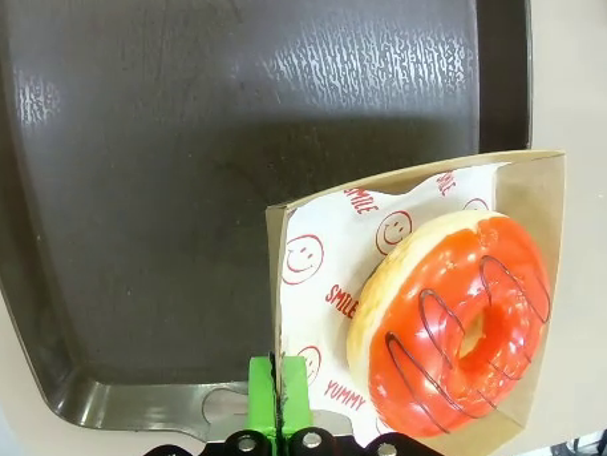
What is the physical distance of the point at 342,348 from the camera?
0.160 metres

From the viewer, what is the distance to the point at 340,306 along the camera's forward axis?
0.155 m

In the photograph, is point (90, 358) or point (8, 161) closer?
point (8, 161)

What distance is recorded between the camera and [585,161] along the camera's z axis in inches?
10.06

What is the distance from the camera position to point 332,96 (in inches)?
9.06

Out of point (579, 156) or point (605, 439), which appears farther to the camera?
point (605, 439)

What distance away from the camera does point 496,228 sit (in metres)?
0.163

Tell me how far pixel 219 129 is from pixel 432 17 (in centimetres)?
12.1

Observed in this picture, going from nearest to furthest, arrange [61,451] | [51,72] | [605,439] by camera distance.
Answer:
[51,72]
[61,451]
[605,439]

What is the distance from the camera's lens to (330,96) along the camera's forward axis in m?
0.230

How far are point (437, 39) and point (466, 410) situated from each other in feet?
0.566

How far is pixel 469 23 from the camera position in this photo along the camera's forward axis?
0.220 metres

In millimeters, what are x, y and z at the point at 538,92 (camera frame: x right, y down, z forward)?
(132, -75, 239)

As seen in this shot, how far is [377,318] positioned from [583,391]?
28.5 centimetres

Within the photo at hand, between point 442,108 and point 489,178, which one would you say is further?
point 442,108

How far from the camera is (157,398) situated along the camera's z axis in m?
0.285

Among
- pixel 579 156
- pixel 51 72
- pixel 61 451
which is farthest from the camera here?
pixel 61 451

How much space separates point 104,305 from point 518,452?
1.110 feet

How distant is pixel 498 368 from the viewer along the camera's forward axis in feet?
0.576

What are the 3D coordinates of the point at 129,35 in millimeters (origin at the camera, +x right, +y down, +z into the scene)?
(-84, -95, 212)

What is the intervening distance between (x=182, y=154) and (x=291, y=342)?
0.419 ft

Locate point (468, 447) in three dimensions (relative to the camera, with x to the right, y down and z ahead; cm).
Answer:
(7.6, 9.8, 19.4)

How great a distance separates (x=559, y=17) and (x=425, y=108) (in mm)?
100
